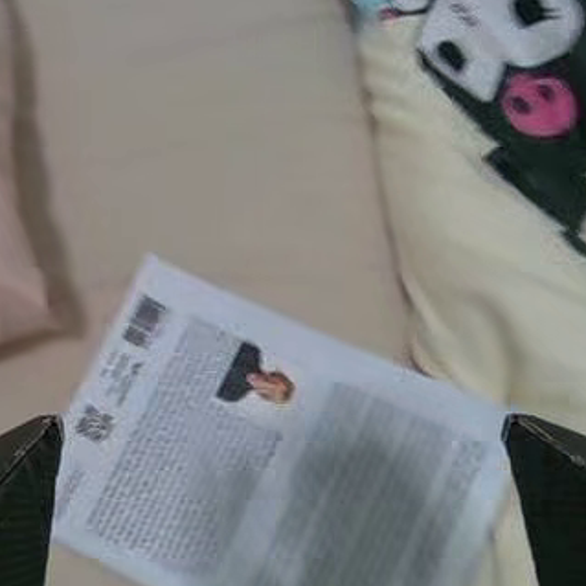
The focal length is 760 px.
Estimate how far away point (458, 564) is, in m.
0.320
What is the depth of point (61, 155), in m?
0.432
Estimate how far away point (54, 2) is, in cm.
47.7
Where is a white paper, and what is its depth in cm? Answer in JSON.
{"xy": [316, 518], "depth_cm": 33.7}
